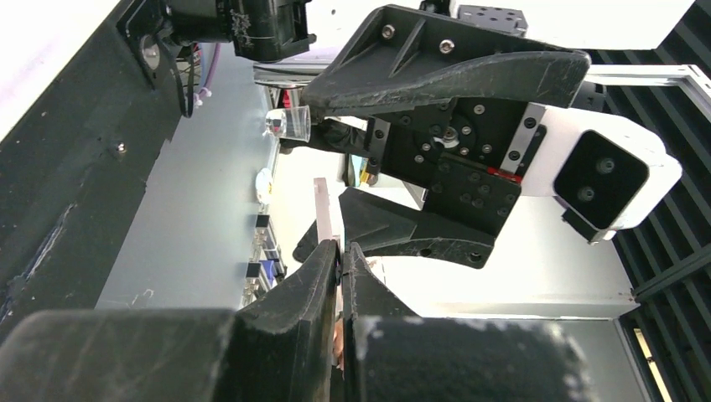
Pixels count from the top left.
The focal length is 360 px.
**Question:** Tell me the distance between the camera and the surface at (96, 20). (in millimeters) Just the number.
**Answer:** 288

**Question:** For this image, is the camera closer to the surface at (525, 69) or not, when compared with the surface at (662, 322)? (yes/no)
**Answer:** yes

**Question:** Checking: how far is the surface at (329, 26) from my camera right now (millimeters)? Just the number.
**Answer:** 419

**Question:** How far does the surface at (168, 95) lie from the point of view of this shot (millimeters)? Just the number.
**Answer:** 401

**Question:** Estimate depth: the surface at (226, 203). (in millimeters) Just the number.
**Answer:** 599

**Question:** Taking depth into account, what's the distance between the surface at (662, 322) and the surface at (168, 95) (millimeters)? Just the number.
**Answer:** 3110

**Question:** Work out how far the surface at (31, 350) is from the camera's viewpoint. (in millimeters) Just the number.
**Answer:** 31

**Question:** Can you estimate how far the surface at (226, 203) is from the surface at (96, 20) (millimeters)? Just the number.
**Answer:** 344

